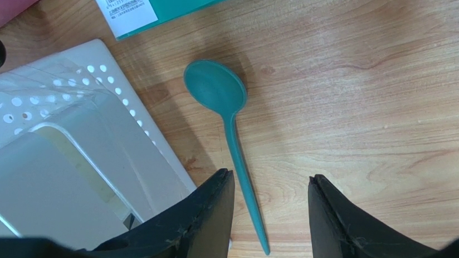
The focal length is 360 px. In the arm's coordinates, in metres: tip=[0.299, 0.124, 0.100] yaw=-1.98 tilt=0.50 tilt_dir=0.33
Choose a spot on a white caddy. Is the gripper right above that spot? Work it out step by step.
White caddy: at (45, 153)
Going straight down, the gripper lands at: (321, 96)
Error right in the picture: about -0.104 m
Error up in the picture: about 0.001 m
Picture right, in the arm's axes = (cos(yaw), sin(yaw)) = (cos(-1.98), sin(-1.98)) = (-0.398, -0.917)
Picture up, in the arm's axes = (-sin(yaw), cos(yaw)) = (0.917, -0.398)
Move = error right * picture right + error up * picture up = -0.104 * (-0.398, -0.917) + 0.001 * (0.917, -0.398) = (0.042, 0.095) m
New position = tip + move = (0.299, 0.124) + (0.042, 0.095) = (0.341, 0.219) m
Length of the move = sqrt(0.042^2 + 0.095^2) = 0.104 m
Lined up (within 0.02 m)? 0.104 >= 0.02, so no
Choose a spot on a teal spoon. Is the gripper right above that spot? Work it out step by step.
Teal spoon: at (229, 116)
Going straight down, the gripper lands at: (321, 96)
Error right in the picture: about -0.061 m
Error up in the picture: about -0.021 m
Picture right, in the arm's axes = (cos(yaw), sin(yaw)) = (cos(-1.98), sin(-1.98)) = (-0.398, -0.917)
Picture up, in the arm's axes = (-sin(yaw), cos(yaw)) = (0.917, -0.398)
Move = error right * picture right + error up * picture up = -0.061 * (-0.398, -0.917) + (-0.021) * (0.917, -0.398) = (0.005, 0.064) m
New position = tip + move = (0.299, 0.124) + (0.005, 0.064) = (0.304, 0.188) m
Length of the move = sqrt(0.005^2 + 0.064^2) = 0.064 m
Lined up (within 0.02 m)? 0.064 >= 0.02, so no
